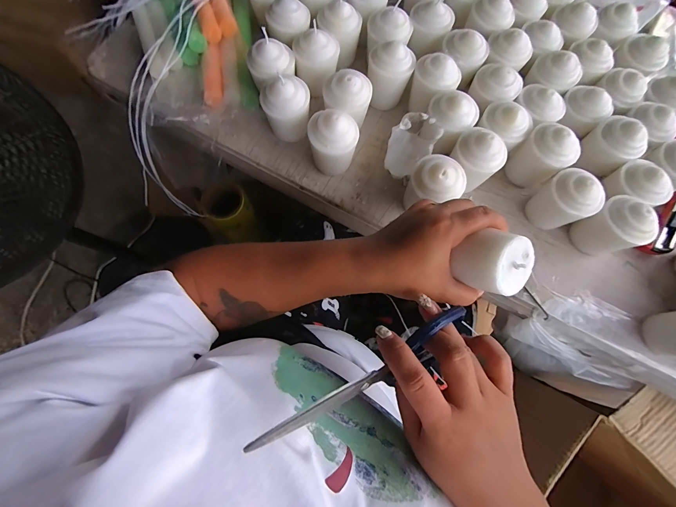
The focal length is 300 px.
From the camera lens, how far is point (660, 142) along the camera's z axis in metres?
0.358

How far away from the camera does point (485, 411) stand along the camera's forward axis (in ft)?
0.635

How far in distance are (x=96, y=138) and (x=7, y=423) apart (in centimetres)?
132.8

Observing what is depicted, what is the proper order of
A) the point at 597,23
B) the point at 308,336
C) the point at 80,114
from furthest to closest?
the point at 80,114
the point at 597,23
the point at 308,336

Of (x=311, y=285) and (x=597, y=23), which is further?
(x=597, y=23)

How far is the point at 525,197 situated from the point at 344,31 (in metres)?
0.315

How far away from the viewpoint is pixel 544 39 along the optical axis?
1.283 feet

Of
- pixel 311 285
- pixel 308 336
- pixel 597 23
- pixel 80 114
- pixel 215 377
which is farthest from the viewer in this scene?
pixel 80 114

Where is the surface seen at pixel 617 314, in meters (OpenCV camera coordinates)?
(0.327, 0.071, 0.352)

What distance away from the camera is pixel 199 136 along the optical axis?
40.6 centimetres

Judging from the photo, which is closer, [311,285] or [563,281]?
[311,285]

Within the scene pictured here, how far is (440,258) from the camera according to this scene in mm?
242

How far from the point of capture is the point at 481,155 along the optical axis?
12.79 inches

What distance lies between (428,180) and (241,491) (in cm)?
29.5

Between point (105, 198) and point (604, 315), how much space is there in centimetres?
153.0

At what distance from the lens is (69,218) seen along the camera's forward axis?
617mm

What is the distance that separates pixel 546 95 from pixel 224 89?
400 millimetres

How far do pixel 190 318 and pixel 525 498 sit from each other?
28.1 centimetres

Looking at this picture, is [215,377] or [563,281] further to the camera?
[563,281]

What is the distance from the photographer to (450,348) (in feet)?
0.652

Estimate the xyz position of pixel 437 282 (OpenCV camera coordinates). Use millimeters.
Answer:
(81, 23, 245)

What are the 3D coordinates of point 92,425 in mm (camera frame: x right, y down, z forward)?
(-127, 89, 155)

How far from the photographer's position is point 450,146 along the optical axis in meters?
0.356
